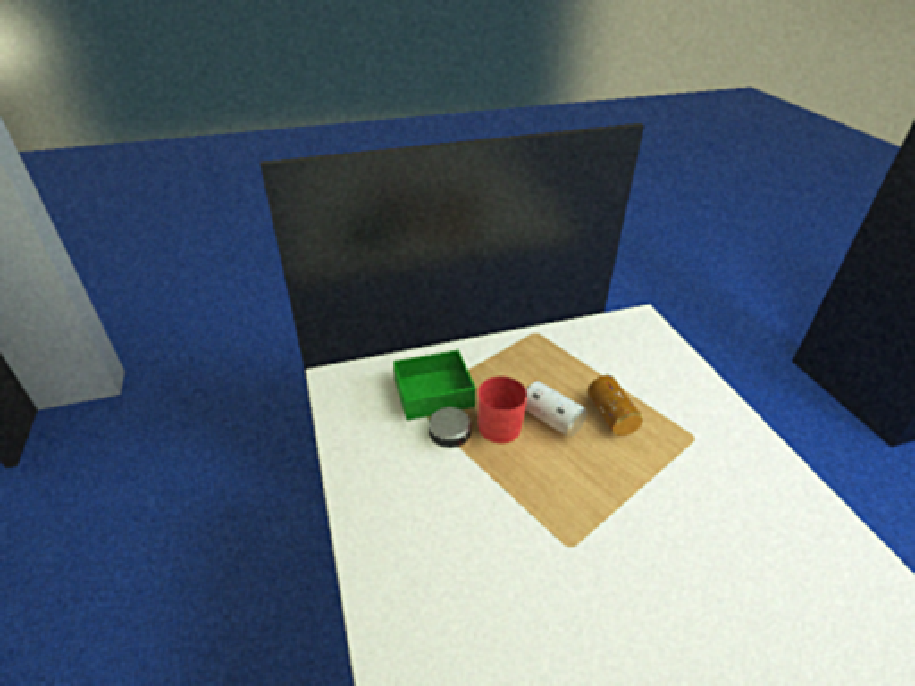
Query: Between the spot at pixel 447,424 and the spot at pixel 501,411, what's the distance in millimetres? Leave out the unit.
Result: 120
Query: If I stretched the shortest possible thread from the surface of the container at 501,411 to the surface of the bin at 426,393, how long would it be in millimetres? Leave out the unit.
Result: 28
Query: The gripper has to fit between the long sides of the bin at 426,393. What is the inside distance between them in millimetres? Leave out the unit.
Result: 122
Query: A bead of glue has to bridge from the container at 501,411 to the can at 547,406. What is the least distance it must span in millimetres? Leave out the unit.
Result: 13
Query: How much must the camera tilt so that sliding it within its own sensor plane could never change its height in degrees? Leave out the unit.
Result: 51
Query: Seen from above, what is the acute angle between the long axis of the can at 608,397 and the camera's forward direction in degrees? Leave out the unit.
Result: 17
